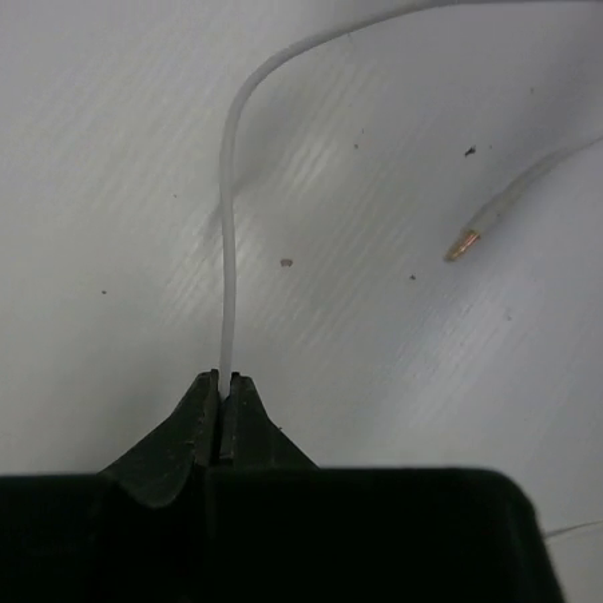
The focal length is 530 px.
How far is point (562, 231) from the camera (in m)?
0.215
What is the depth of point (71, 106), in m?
0.195
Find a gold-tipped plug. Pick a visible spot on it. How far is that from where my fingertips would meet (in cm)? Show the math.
Where the fingertips would meet: at (227, 386), depth ≈ 14.9 cm
Gold-tipped plug: at (467, 239), depth ≈ 21.0 cm
Ahead = object depth - fingertip depth = 21.0 - 14.9 = 6.1 cm
Right of the fingertips ≈ 9.4 cm
Down from the fingertips ≈ -5.1 cm
Total distance = sqrt(ahead^2 + right^2 + down^2) = sqrt(6.1^2 + 9.4^2 + (-5.1)^2) = 12.3 cm
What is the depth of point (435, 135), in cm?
20.9
